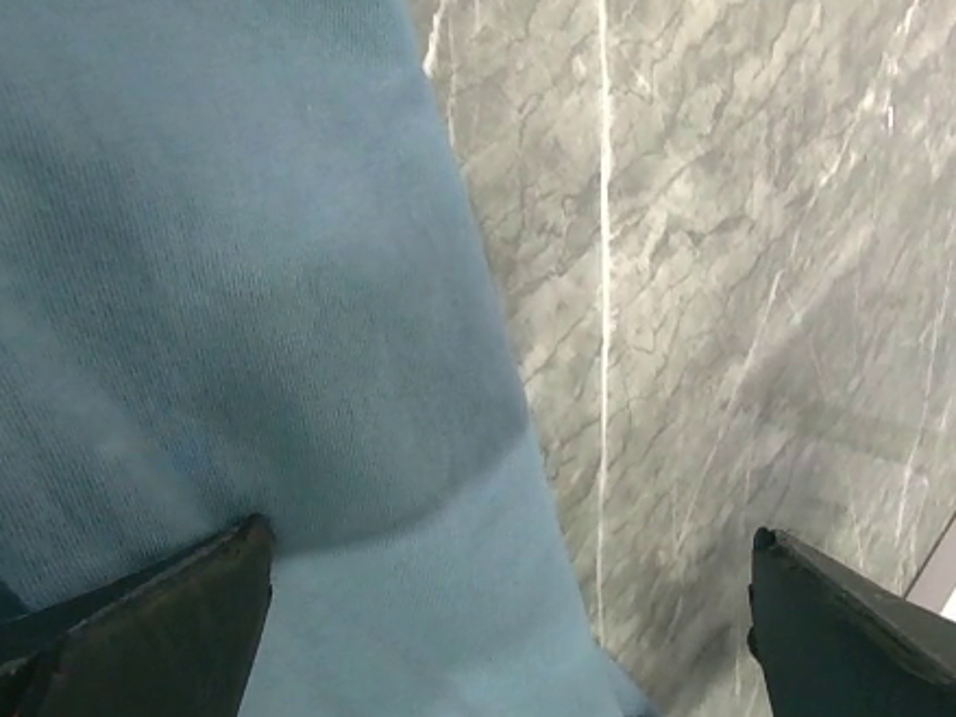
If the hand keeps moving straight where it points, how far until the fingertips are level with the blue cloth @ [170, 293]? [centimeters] 1.8 centimeters
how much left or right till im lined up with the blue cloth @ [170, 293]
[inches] Left by 2.0 inches
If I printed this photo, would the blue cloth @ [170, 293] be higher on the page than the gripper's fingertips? Yes
